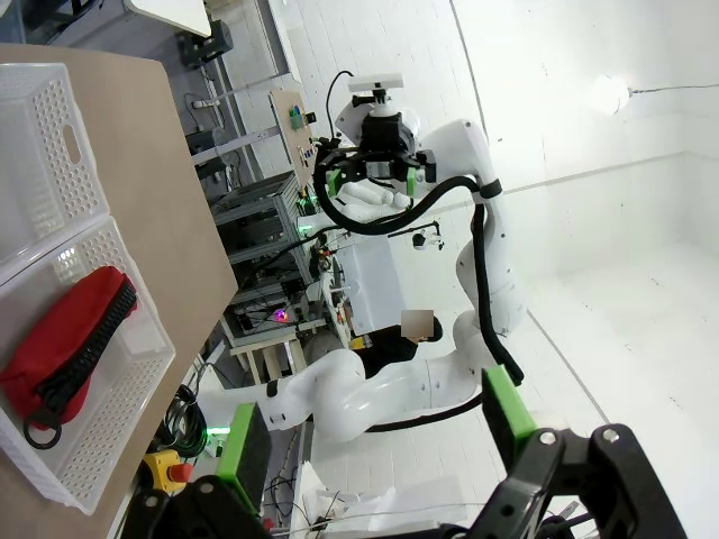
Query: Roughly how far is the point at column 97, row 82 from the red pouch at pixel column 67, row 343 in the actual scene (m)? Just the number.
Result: 0.45
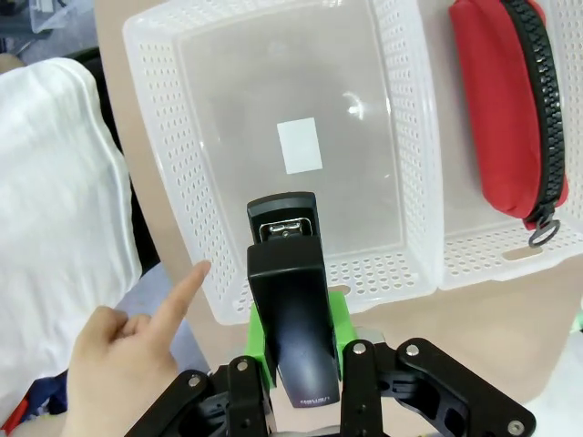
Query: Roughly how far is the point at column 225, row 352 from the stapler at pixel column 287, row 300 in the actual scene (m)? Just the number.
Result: 0.31
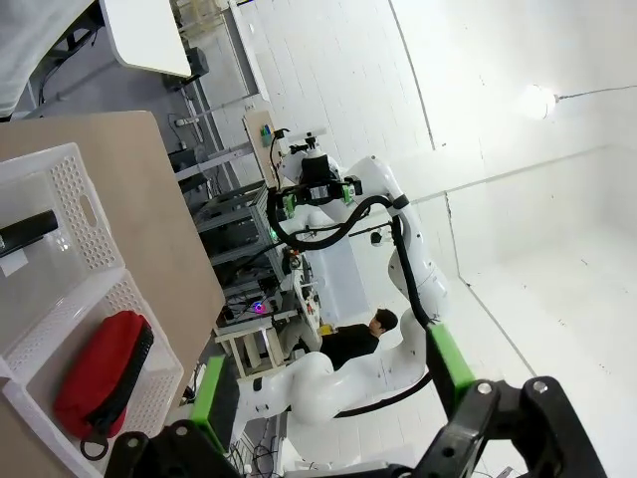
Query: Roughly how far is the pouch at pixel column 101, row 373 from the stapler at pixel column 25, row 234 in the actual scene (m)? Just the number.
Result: 0.20
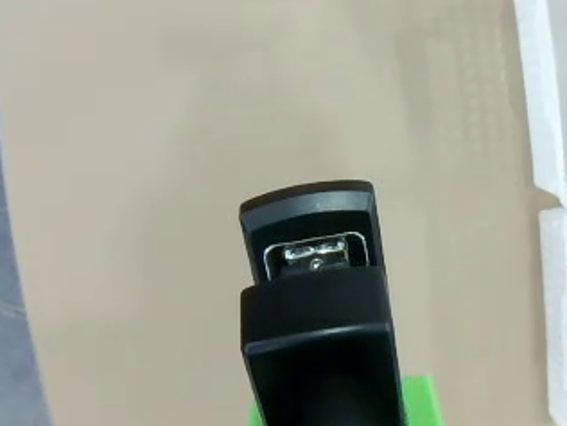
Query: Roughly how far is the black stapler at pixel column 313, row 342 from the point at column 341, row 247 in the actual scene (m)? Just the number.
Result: 0.04
